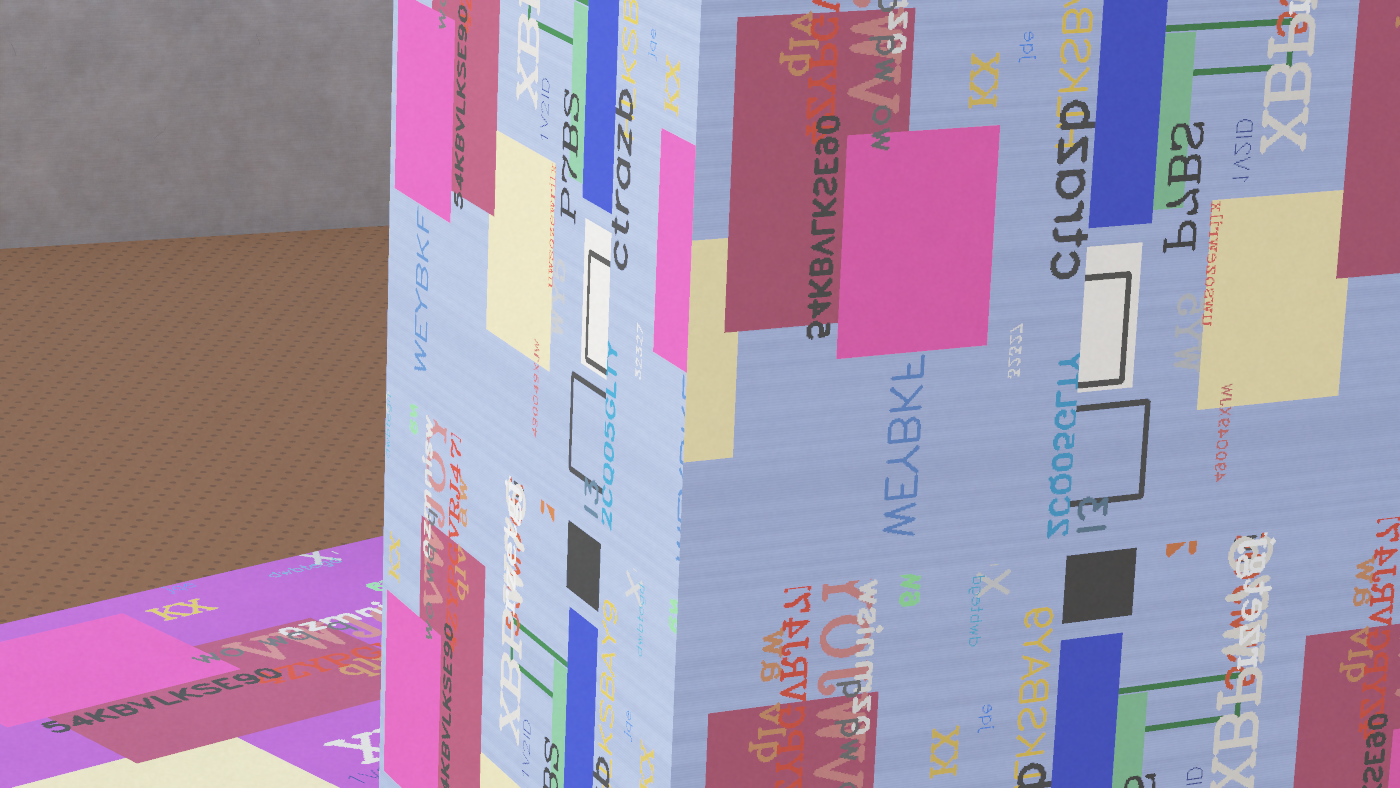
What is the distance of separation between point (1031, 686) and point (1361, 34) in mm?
55

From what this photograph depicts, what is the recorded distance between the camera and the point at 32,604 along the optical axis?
259.8cm

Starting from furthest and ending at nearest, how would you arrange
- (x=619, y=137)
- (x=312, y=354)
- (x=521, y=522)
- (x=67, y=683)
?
(x=312, y=354) → (x=67, y=683) → (x=521, y=522) → (x=619, y=137)

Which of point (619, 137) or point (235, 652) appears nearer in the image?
point (619, 137)

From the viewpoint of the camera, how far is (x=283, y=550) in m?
2.717

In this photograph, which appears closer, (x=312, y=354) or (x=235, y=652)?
(x=235, y=652)

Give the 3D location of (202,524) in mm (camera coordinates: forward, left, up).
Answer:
(2761, 327, -86)

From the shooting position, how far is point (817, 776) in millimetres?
314

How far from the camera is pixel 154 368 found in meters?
3.107

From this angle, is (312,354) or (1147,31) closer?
(1147,31)

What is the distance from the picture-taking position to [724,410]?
0.990 ft

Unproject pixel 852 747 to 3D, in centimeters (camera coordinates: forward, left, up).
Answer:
(31.4, -1.1, -2.6)

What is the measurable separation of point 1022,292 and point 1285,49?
0.027 meters

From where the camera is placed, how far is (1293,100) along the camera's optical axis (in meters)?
0.315

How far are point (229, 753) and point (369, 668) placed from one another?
0.037 m

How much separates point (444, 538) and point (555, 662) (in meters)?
0.024

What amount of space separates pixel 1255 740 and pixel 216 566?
237.8 centimetres

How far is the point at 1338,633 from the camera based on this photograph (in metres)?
0.331

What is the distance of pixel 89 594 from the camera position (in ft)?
8.596

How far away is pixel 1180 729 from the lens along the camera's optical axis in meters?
0.327

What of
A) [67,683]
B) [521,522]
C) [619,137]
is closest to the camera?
[619,137]

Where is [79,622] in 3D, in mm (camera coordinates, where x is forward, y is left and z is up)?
(590, 87, -32)

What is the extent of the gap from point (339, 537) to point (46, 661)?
2178 mm
